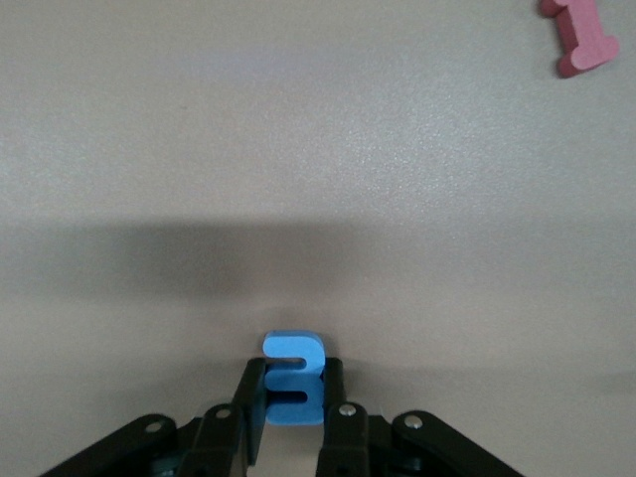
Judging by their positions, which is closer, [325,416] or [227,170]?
[325,416]

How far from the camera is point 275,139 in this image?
147 mm

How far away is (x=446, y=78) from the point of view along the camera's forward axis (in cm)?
14.4

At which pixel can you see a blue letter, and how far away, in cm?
(295, 381), 14.8 cm

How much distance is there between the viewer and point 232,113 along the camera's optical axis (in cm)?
14.6

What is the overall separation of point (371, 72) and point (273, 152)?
4.8 centimetres

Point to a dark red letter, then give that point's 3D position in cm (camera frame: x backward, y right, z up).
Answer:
(581, 35), at (-13.7, 9.4, 7.3)

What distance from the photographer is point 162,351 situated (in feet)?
0.51

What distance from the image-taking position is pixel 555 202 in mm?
149

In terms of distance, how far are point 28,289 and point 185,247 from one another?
0.217 ft

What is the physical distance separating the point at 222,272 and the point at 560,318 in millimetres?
137

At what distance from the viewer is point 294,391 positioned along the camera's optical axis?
15.5 cm

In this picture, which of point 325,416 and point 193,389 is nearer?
point 325,416

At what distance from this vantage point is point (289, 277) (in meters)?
0.15

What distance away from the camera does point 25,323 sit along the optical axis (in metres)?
0.15

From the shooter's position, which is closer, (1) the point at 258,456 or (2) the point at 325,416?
(2) the point at 325,416

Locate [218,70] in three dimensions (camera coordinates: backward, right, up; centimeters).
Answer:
(-14.4, -3.9, 6.4)

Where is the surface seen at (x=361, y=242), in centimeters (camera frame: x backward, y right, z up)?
(-15.1, 1.6, -0.1)

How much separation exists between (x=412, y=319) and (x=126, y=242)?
11.7 cm
